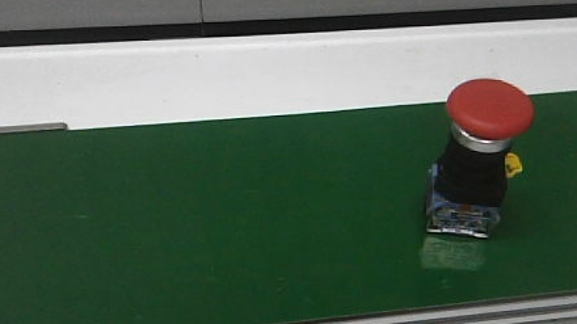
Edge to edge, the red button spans 39mm.
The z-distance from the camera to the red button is 295mm.
